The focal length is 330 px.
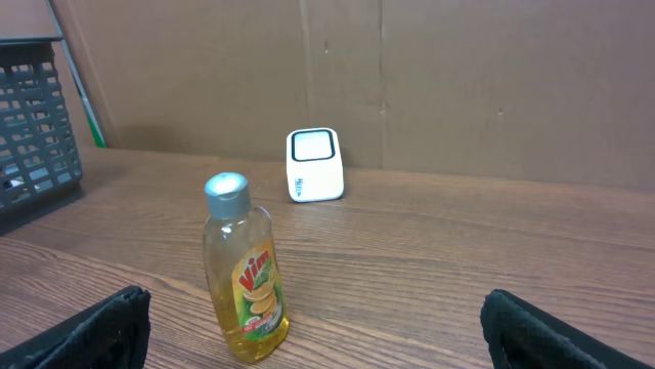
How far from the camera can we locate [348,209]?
1.686 ft

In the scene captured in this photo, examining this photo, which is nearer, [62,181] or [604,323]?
[604,323]

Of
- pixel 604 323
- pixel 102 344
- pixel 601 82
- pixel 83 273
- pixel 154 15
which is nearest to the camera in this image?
pixel 102 344

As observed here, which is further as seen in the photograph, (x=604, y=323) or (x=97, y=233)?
(x=97, y=233)

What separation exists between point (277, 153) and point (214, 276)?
497mm

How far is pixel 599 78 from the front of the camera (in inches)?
18.26

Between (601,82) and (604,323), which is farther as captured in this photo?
(601,82)

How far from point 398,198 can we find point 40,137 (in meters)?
0.59

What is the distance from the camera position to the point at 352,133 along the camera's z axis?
642 mm

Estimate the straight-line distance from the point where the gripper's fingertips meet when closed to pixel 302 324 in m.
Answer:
0.25

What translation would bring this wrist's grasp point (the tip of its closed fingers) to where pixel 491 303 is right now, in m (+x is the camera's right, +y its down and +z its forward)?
(0.046, -0.001, -0.003)

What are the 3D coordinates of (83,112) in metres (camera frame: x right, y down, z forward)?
(-0.704, -0.207, 0.960)

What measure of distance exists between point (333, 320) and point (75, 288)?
1.032 feet

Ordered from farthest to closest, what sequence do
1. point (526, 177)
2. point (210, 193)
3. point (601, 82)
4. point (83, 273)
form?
point (526, 177) > point (601, 82) > point (83, 273) > point (210, 193)

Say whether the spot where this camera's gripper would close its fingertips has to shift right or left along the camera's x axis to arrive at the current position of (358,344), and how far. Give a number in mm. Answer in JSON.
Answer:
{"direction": "right", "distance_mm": 31}

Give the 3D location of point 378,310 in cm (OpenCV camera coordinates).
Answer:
(5.3, 12.6, 33.1)

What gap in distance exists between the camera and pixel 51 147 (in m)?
0.56

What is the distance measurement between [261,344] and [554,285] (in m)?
0.30

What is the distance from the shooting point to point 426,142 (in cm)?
59.6

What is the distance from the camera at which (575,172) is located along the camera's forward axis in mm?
524

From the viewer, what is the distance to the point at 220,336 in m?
0.32

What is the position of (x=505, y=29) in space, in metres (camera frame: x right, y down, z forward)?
(0.265, -0.225, 0.482)

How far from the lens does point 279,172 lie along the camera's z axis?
67.0cm

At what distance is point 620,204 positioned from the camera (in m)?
0.47

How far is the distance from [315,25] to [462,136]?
1.052 ft

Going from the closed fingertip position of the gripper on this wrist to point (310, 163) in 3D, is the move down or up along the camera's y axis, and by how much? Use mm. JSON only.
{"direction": "up", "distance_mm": 66}

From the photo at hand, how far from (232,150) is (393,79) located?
410mm
